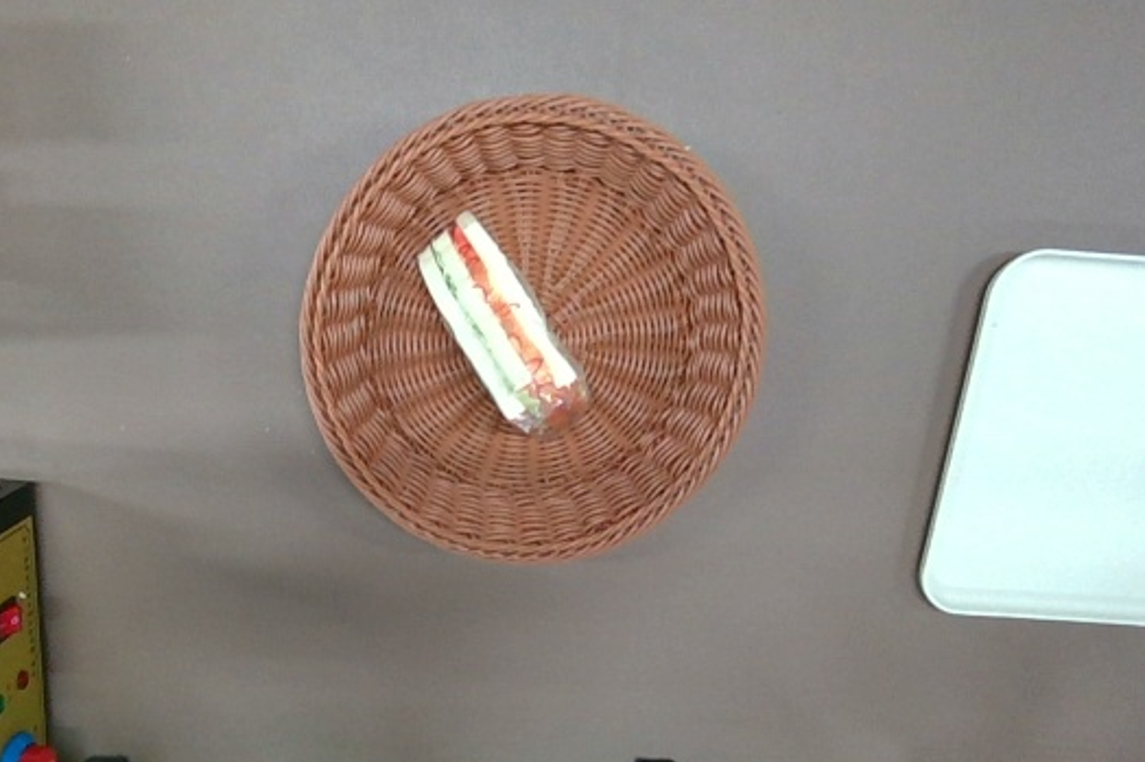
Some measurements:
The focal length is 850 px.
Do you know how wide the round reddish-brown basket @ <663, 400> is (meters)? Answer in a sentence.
The breadth of the round reddish-brown basket @ <663, 400> is about 0.291 meters.

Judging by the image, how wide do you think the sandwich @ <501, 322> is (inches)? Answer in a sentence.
The breadth of the sandwich @ <501, 322> is about 2.0 inches.

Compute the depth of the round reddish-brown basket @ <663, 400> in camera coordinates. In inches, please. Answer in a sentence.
The camera is separated from the round reddish-brown basket @ <663, 400> by 23.0 inches.

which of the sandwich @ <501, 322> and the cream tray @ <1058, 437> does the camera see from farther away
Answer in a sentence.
Of the pair the sandwich @ <501, 322> and the cream tray @ <1058, 437>, the one farther out is the cream tray.

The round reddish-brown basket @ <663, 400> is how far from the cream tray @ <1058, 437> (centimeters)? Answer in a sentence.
The straight-line distance between the cream tray @ <1058, 437> and the round reddish-brown basket @ <663, 400> is 29.2 centimeters.

